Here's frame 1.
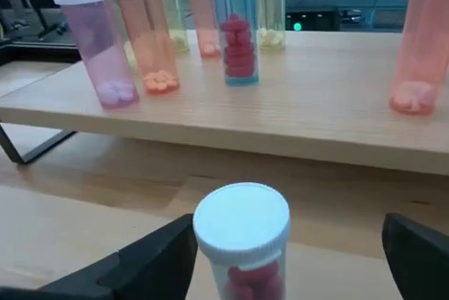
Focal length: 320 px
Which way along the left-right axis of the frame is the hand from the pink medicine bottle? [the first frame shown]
left

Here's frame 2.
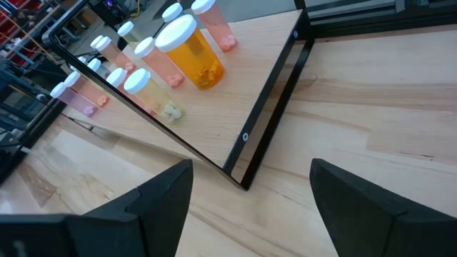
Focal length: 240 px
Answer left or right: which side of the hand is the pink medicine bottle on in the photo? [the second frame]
left

